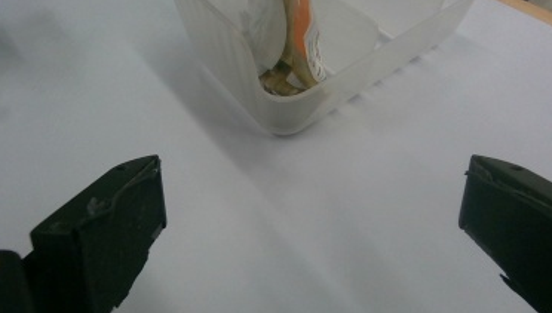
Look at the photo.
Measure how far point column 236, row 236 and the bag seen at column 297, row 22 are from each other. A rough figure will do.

13 centimetres

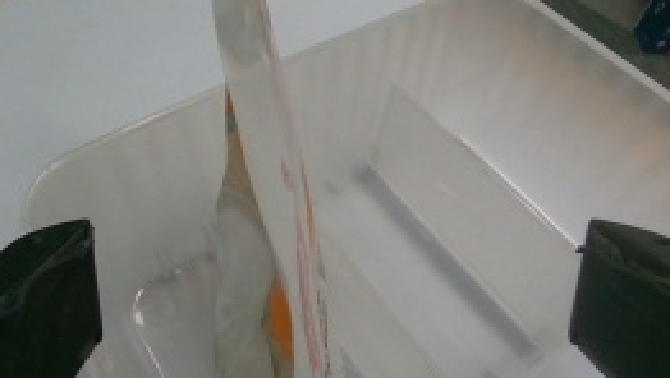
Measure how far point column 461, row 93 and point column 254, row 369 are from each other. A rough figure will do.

19 centimetres

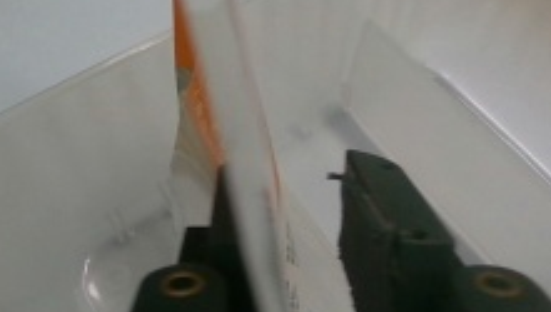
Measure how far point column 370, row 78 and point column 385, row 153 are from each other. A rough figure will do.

4 centimetres

